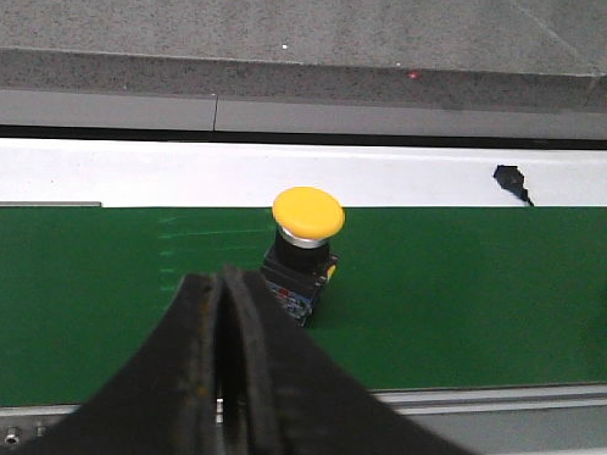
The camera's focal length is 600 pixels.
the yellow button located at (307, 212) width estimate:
0.036 meters
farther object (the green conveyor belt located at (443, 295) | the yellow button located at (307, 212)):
the green conveyor belt
